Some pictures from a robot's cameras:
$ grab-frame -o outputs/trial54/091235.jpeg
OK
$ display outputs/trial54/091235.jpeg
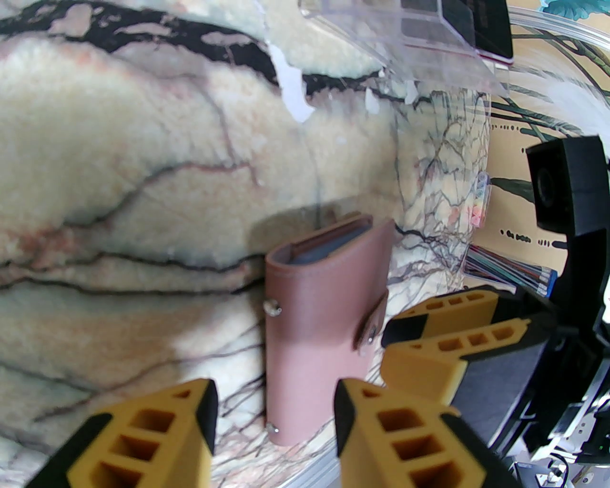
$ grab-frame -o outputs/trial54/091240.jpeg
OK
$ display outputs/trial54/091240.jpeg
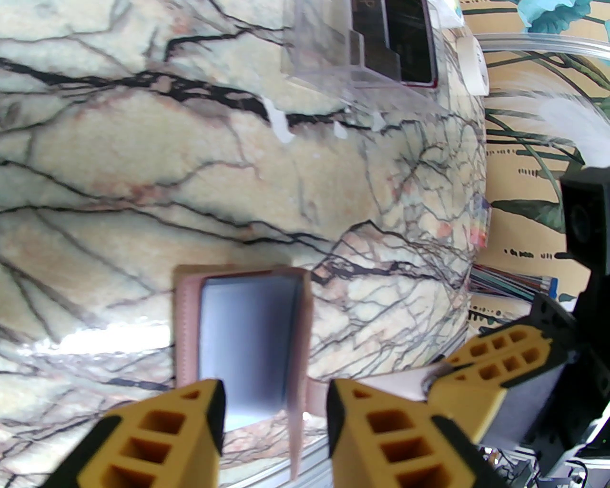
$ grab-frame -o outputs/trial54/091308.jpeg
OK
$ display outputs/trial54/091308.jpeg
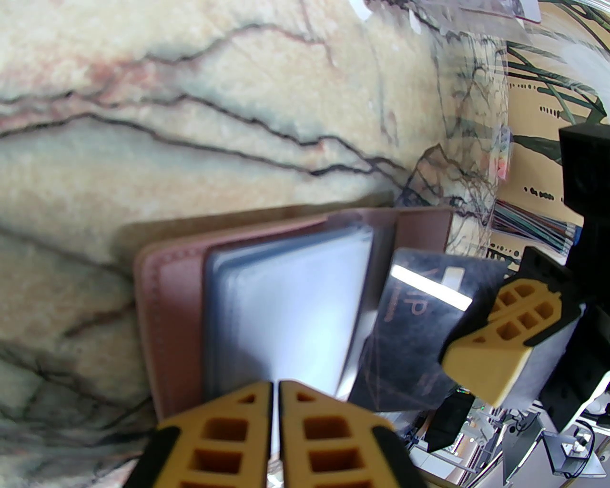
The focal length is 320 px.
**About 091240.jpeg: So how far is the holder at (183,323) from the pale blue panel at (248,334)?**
3.8 cm

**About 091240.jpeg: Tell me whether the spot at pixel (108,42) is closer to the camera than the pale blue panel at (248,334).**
Yes

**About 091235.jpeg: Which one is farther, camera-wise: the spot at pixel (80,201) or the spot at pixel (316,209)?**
The spot at pixel (316,209)

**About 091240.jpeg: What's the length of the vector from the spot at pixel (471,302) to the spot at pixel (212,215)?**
71.5 cm

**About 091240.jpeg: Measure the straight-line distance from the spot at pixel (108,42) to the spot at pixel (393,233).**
26.6 cm

